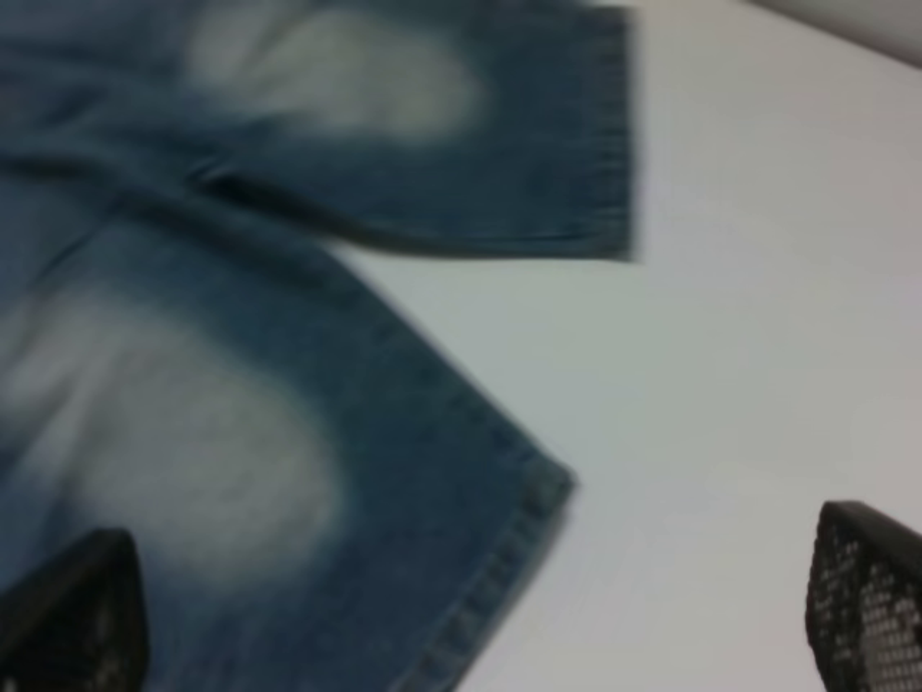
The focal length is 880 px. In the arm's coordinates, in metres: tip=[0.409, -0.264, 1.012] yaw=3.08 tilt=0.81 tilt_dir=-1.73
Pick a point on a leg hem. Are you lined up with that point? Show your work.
Leg hem: pixel (503, 562)
Spot straight below the gripper: (384, 678)
Offset right in the picture ≈ 0.051 m
Offset up in the picture ≈ 0.046 m
Picture right, in the arm's axes = (cos(yaw), sin(yaw)) = (cos(3.08), sin(3.08)) = (-0.998, 0.062)
Picture up, in the arm's axes = (-sin(yaw), cos(yaw)) = (-0.062, -0.998)
Move = offset right × picture right + offset up × picture up = 0.051 × (-0.998, 0.062) + 0.046 × (-0.062, -0.998) = (-0.054, -0.043) m
Goal = tip + move = (0.409, -0.264) + (-0.054, -0.043) = (0.355, -0.307) m
Length of the move = √((-0.054)² + (-0.043)²) = 0.069 m
Lined up (within 0.02 m)? 0.069 ≥ 0.02, so no
